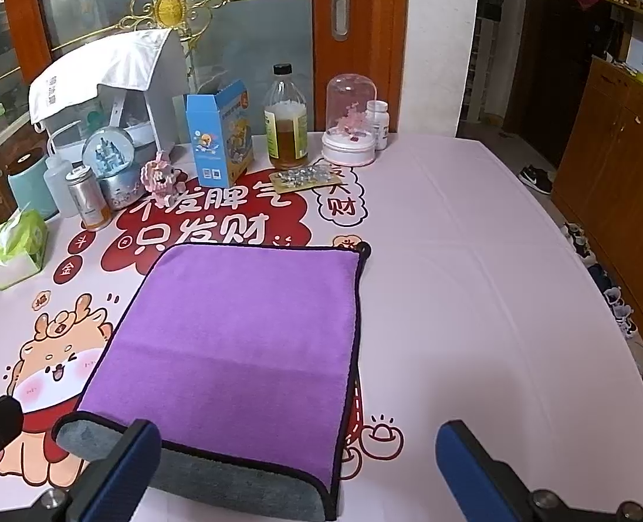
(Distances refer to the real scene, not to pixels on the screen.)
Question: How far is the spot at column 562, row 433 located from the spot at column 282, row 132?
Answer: 607 millimeters

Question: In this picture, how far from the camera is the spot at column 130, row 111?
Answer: 579 millimeters

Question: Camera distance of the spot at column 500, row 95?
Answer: 2809 millimeters

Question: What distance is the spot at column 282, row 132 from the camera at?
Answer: 600 millimeters

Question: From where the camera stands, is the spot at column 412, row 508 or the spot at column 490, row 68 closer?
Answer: The spot at column 412, row 508

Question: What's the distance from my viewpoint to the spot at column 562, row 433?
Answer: 300 millimeters

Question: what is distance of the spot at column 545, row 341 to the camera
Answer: 391 millimeters

